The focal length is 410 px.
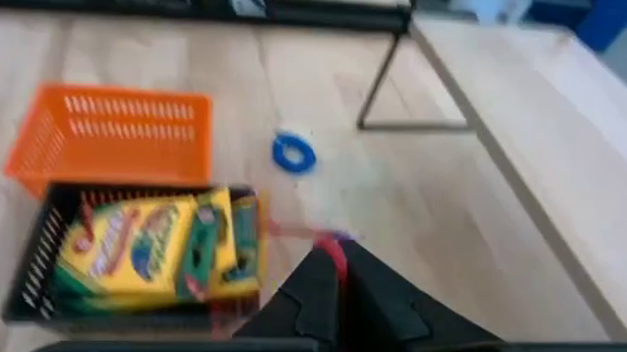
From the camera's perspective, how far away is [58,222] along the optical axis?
29.2 cm

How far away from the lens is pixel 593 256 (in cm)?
24.6

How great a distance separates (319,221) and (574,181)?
211 mm

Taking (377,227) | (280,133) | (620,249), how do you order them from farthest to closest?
(280,133)
(377,227)
(620,249)

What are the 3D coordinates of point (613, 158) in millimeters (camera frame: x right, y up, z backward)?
(229, 13, -320)

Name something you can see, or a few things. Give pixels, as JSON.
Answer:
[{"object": "red rubber band", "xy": [337, 258]}, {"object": "blue band", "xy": [293, 153]}]

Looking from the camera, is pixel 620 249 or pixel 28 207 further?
pixel 28 207

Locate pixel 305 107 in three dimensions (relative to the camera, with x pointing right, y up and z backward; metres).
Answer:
(-0.010, 0.085, -0.510)

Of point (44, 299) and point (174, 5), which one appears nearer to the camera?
point (44, 299)

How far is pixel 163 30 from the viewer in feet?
1.799

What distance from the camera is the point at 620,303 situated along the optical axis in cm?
22.7

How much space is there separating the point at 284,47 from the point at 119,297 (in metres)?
0.432

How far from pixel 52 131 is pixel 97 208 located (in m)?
0.111

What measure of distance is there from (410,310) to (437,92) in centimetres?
57.5

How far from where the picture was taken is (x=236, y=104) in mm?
484

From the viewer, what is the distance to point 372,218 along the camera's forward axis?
0.416 meters

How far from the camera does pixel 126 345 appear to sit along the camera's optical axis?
33mm

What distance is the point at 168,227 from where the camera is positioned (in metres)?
0.279
